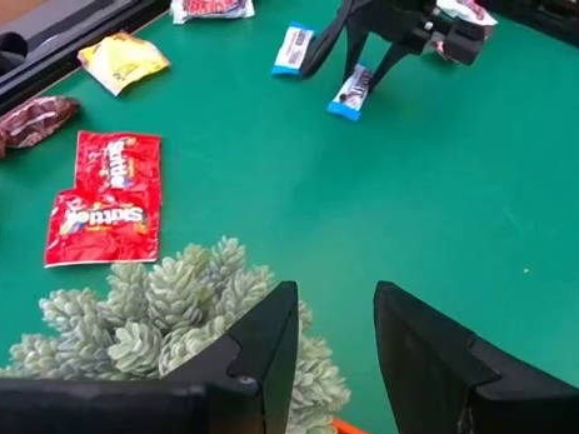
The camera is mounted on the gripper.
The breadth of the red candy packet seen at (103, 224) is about 8.2 cm.
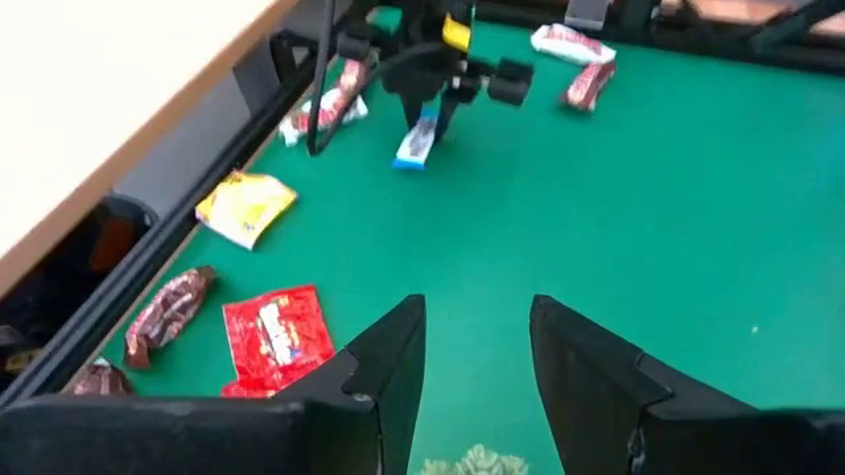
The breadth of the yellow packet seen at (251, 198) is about 7.2 cm.
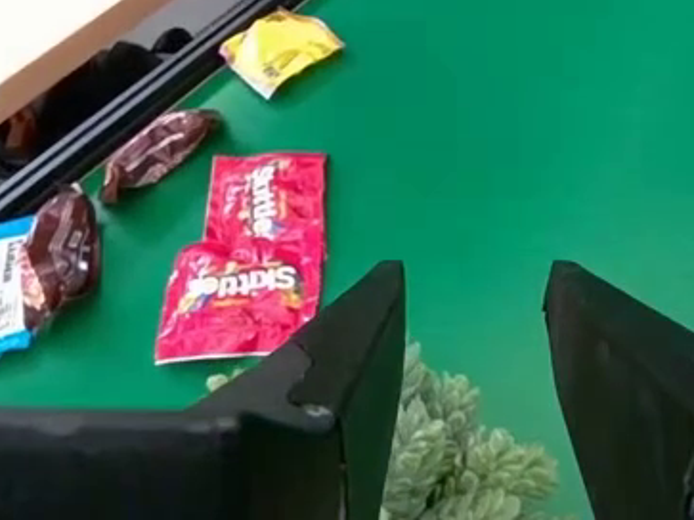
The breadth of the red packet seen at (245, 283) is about 8.2 cm.
